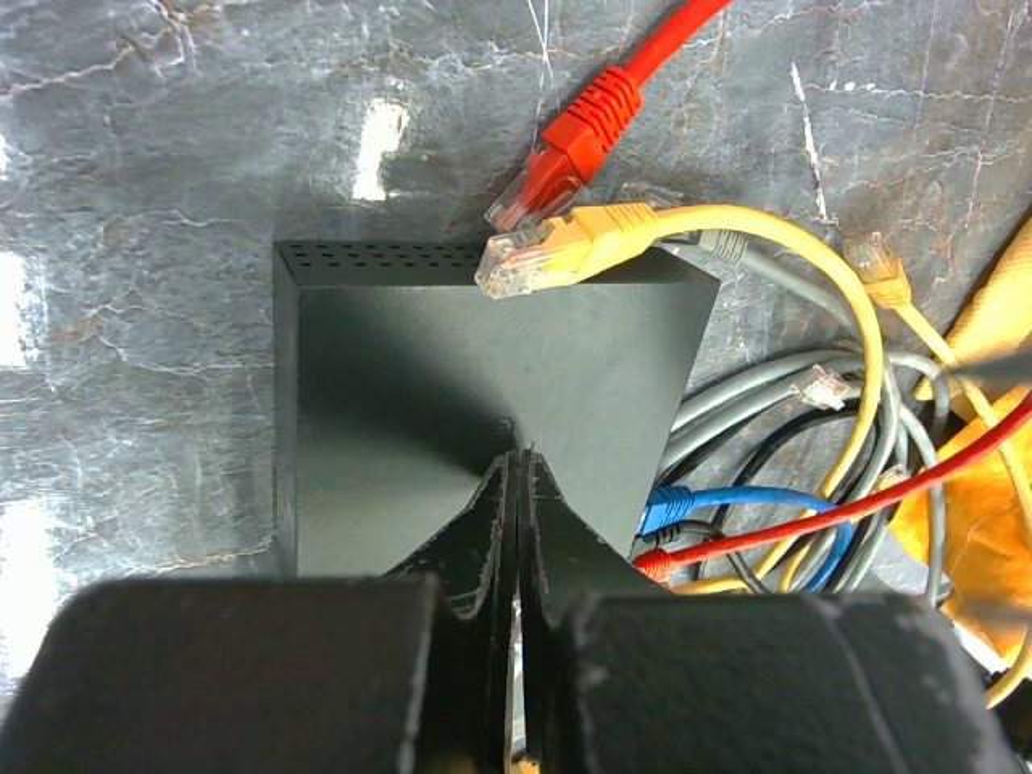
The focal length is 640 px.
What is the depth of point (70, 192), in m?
0.10
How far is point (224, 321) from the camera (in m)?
0.13
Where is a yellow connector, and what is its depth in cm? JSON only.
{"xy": [565, 250], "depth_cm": 12.0}
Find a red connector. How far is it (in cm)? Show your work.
Position in the image: (578, 141)
Edge pixels: (584, 92), (626, 125)
Apparent size = √((626 - 584)² + (125 - 92)²) = 53 px
True size ≈ 1.2 cm
Depth = focal length · true size / apparent size = 640 · 1.2 / 53 = 14.5 cm
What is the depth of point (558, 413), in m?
0.15
